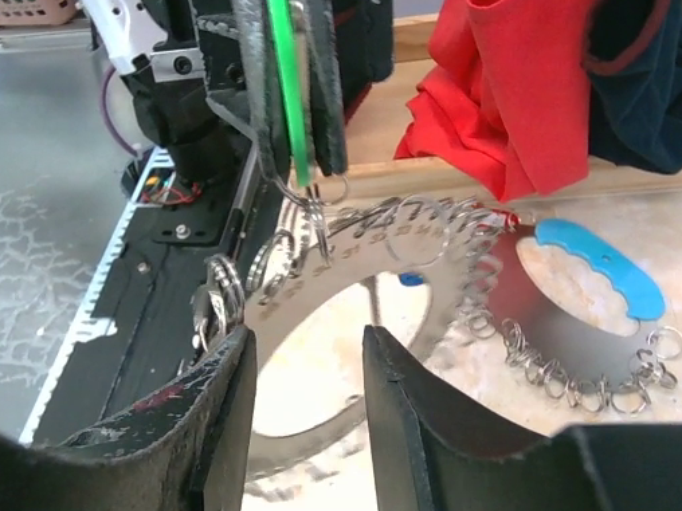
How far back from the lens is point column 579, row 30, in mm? 304mm
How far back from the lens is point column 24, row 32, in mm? 806mm
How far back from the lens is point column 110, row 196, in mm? 560mm
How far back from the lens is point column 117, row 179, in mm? 577mm
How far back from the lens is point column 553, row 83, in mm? 331mm
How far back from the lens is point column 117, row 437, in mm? 67mm
